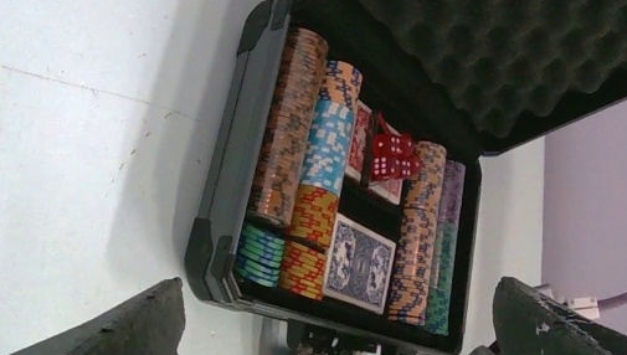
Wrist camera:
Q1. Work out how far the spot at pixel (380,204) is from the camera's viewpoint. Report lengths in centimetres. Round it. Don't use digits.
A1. Forty-eight centimetres

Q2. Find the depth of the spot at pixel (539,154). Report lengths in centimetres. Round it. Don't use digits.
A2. Ninety centimetres

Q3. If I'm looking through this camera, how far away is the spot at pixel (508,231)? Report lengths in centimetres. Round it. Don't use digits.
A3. Seventy-seven centimetres

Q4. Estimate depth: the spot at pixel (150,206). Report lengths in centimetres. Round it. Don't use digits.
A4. Thirty-three centimetres

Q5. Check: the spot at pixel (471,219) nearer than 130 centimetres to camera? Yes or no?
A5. Yes

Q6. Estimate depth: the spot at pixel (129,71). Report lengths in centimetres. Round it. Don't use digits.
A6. Thirty-two centimetres

